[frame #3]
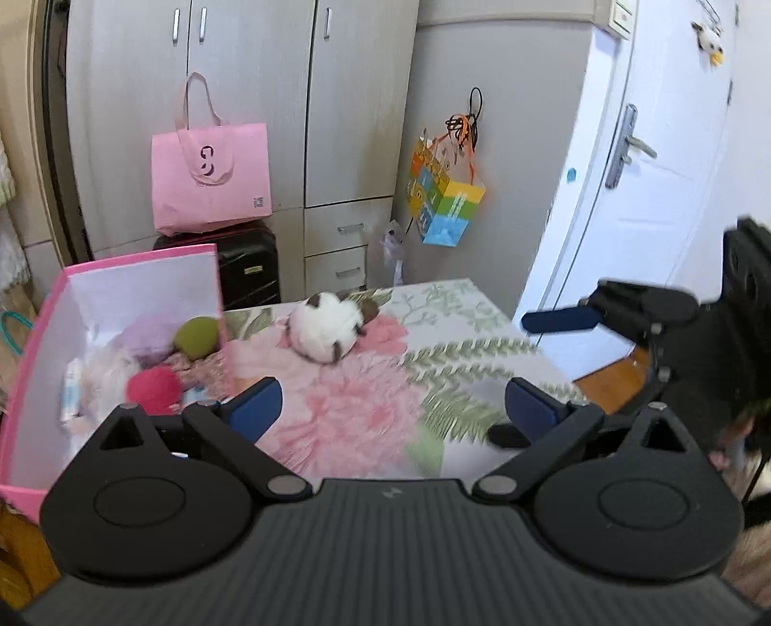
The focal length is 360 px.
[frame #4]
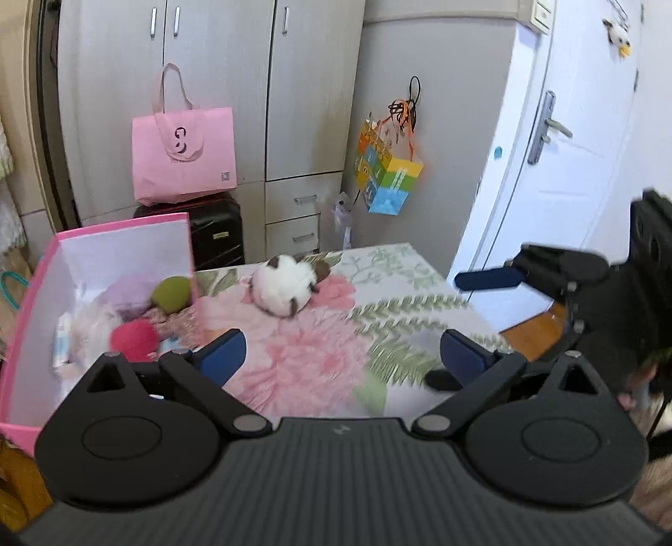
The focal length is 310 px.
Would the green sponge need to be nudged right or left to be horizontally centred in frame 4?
Right

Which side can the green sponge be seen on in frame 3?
Left

